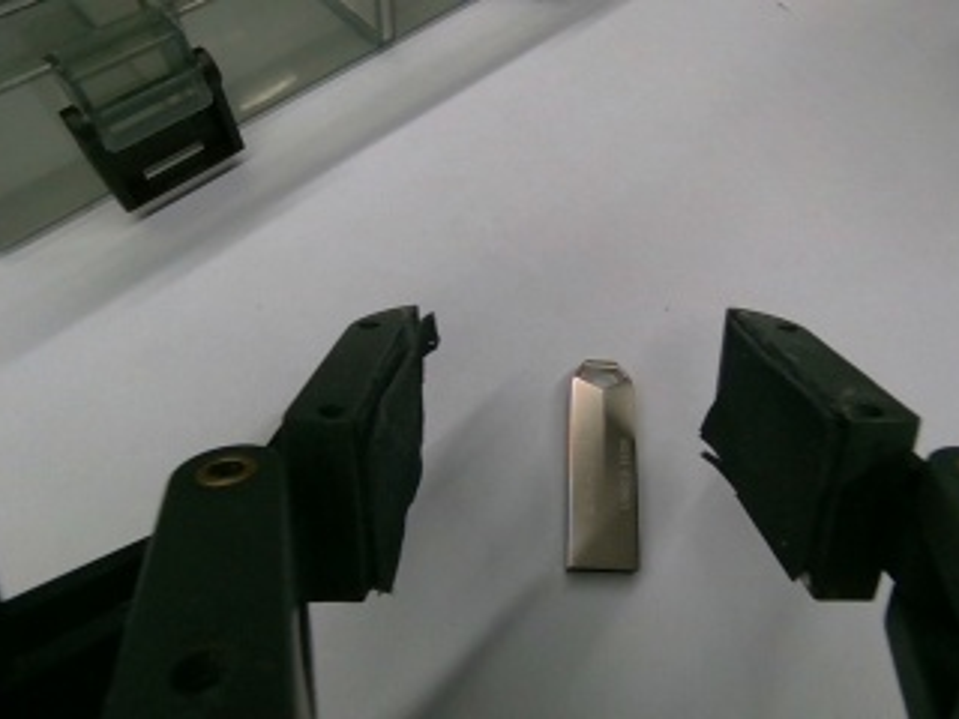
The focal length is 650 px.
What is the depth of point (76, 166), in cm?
12.1
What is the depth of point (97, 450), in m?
0.11
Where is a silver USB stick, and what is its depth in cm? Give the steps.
Location: (603, 465)
Edge pixels: (602, 360), (602, 570)
Apparent size = 570 - 360 = 210 px
True size ≈ 3.9 cm
Distance = focal length × true size / apparent size = 650 × 3.9 / 210 = 12.1 cm
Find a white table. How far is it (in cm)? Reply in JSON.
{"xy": [825, 181], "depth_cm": 15.9}
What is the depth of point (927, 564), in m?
0.07
